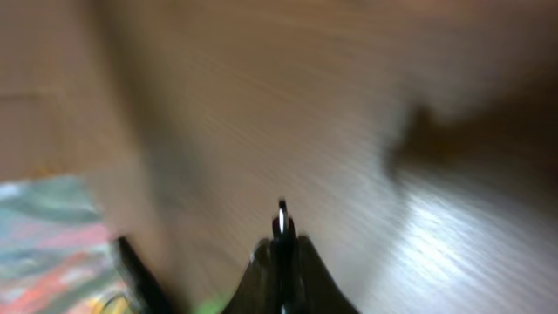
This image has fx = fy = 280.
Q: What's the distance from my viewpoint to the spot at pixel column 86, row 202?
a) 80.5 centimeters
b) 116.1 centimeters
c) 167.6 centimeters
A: a)
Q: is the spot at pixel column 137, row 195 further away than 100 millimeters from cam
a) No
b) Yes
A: b)
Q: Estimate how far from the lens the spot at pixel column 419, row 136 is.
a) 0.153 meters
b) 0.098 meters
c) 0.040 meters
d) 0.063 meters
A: b)
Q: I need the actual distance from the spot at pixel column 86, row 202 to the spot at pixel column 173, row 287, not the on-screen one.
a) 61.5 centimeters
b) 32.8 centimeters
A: a)
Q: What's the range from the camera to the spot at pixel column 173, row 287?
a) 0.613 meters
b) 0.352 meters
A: b)
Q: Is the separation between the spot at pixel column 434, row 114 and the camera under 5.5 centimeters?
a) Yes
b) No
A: b)
